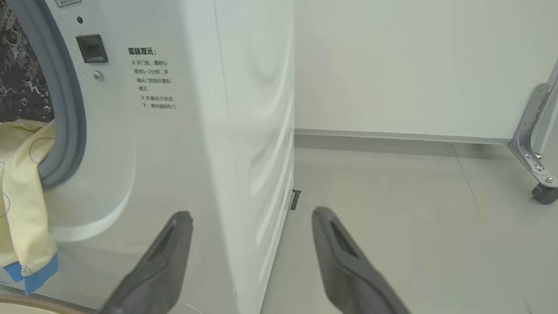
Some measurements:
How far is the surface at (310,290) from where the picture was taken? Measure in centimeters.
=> Approximately 56.9 centimeters
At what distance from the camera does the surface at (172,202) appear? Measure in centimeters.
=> Approximately 29.8 centimeters
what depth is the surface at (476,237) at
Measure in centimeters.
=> Approximately 67.3 centimeters
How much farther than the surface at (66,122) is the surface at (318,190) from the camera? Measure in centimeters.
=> Approximately 52.3 centimeters
